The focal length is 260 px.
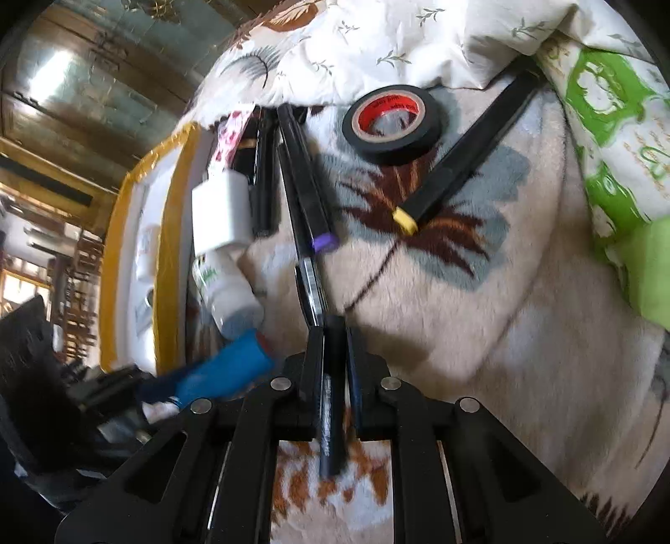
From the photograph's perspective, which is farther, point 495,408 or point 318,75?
point 318,75

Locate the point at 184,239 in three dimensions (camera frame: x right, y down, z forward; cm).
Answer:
(-14.0, -3.3, 21.4)

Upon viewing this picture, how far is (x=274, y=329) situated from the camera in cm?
15.1

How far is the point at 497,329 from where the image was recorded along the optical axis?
0.301 feet

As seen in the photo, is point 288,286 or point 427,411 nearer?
point 427,411

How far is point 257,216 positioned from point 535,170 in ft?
0.561

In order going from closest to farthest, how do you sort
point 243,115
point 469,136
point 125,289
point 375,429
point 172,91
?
point 375,429, point 469,136, point 243,115, point 125,289, point 172,91

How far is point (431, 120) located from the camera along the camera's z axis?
0.115 m

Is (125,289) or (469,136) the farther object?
(125,289)

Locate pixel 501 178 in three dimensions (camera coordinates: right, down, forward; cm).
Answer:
(8.4, -4.7, 10.2)

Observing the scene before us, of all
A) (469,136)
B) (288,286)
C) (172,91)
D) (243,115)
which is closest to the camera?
(469,136)

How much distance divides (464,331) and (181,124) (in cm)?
51.2

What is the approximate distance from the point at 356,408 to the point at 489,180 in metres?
0.117

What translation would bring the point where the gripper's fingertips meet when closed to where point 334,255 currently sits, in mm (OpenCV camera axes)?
(0, -47, 14)

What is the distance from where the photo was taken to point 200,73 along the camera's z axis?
861mm

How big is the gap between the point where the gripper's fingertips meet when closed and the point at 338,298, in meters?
0.025

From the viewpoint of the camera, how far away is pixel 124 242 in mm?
293

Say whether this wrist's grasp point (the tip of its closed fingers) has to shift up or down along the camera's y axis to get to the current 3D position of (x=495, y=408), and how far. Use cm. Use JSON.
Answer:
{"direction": "down", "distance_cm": 2.1}

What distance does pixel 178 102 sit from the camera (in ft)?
3.368

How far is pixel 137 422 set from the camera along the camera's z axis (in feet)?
0.306

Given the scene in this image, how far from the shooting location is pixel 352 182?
5.87 inches

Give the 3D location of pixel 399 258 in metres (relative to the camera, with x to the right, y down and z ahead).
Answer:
(0.033, -0.008, 0.124)

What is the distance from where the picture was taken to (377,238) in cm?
13.3

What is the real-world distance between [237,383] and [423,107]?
18.9cm

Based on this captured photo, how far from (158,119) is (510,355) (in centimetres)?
186.4

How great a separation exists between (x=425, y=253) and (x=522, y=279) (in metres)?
0.049

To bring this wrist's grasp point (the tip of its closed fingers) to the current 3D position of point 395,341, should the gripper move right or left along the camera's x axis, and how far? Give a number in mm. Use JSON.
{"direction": "right", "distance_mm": 28}
